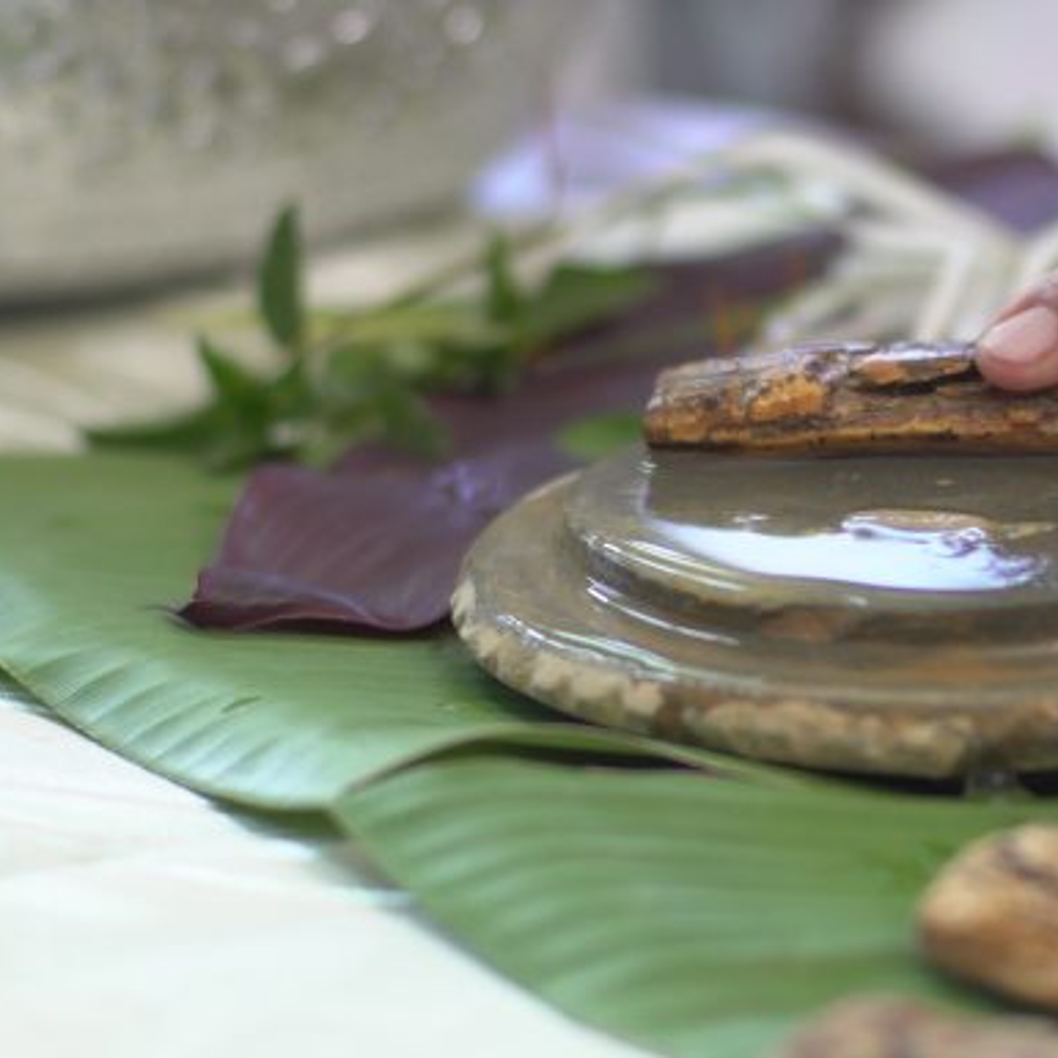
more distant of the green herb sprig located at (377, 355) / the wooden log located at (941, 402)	The green herb sprig.
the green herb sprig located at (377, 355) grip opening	60 mm.
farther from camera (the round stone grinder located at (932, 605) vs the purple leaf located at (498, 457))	The purple leaf.
